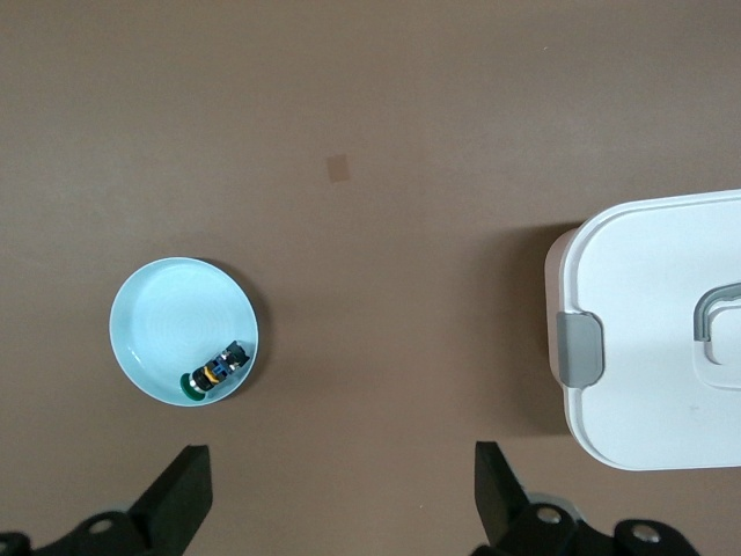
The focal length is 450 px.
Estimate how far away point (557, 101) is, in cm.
49.7
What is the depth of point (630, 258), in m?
0.364
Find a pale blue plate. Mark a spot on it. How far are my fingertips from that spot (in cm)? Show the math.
Where the fingertips would meet: pixel (345, 452), depth: about 16.4 cm
Pale blue plate: pixel (178, 309), depth: about 55.4 cm
Forward = object depth - fingertip depth = 55.4 - 16.4 = 39.0 cm
Right of the fingertips: about -23.1 cm
Down from the fingertips: about -2.9 cm
Total distance = sqrt(forward^2 + right^2 + down^2) = sqrt(39.0^2 + (-23.1)^2 + (-2.9)^2) = 45.4 cm
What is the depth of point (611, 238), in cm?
36.2
